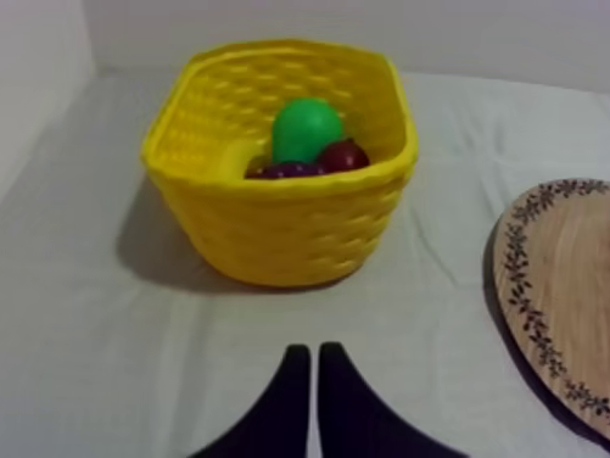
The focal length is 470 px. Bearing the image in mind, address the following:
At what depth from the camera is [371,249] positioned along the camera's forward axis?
342mm

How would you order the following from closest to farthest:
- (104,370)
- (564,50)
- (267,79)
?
1. (104,370)
2. (267,79)
3. (564,50)

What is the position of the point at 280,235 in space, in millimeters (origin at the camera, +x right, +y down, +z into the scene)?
(-15, 4, 294)

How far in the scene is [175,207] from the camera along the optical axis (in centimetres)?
29.9

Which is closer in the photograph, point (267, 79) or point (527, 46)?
point (267, 79)

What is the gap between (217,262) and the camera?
1.086 feet

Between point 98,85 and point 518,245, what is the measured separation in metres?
0.59

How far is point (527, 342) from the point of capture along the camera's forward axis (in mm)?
289

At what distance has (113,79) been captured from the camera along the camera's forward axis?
63.1cm

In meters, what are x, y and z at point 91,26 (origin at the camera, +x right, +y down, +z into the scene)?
(-0.316, -0.303, 0.602)

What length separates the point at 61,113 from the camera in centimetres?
55.2

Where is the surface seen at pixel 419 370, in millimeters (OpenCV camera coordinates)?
(75, 92, 292)

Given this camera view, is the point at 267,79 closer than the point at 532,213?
No

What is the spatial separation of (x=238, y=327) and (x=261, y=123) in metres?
0.23

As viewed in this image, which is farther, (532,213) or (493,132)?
(493,132)

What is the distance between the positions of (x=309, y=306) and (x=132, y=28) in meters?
0.51

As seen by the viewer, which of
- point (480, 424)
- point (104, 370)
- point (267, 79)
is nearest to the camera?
point (480, 424)

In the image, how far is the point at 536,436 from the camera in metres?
0.25

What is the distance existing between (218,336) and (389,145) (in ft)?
0.63

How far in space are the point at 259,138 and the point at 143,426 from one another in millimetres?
303

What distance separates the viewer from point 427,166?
0.46m

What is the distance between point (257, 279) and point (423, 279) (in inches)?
4.93

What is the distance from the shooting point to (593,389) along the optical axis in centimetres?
26.0
